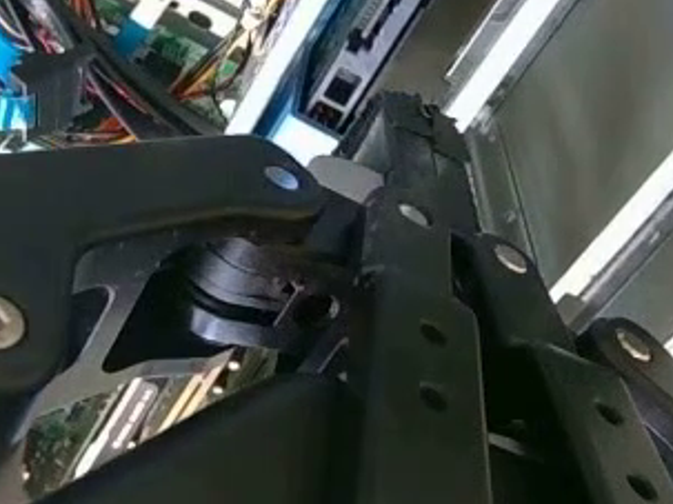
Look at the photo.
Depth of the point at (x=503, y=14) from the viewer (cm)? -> 17.6 centimetres
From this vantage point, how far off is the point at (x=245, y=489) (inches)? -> 2.8 inches
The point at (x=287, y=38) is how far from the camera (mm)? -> 186 millimetres
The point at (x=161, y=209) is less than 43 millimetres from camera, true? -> Nope
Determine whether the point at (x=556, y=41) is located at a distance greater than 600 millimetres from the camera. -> Nope
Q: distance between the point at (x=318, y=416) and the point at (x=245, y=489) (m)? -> 0.013 metres
